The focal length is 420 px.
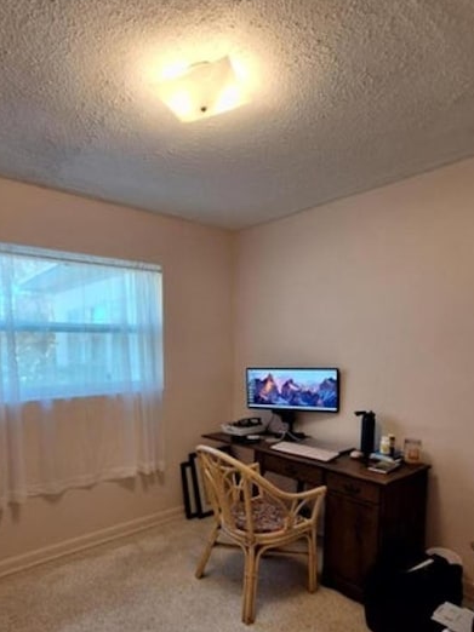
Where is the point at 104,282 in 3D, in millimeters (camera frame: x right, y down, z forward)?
(-900, -197, 2846)

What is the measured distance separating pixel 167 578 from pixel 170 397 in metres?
1.31

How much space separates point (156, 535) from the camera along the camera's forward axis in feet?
9.02

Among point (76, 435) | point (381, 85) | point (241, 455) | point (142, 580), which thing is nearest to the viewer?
point (381, 85)

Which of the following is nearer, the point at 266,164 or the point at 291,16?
the point at 291,16

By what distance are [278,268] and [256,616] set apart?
239cm

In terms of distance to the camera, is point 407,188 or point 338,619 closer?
point 338,619

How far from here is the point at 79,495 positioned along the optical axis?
2.56 m

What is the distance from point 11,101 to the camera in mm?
1785

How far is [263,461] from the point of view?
272cm

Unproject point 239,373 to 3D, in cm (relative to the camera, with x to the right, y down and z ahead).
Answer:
(1, 53, 362)

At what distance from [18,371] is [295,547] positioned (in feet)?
6.85

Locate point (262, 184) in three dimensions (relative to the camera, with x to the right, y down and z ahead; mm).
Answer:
(135, -751, 2755)

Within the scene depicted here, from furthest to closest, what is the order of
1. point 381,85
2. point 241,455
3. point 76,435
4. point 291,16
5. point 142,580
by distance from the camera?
point 241,455 → point 76,435 → point 142,580 → point 381,85 → point 291,16

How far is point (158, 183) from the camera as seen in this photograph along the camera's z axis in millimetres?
2690

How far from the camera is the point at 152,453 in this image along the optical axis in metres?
2.94

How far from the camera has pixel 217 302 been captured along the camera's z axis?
11.8 feet

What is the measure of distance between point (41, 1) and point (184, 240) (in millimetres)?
2086

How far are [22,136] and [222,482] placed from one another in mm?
1912

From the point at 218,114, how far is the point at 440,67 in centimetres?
82

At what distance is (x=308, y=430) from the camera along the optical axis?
303cm

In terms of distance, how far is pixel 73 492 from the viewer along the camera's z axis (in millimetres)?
2537
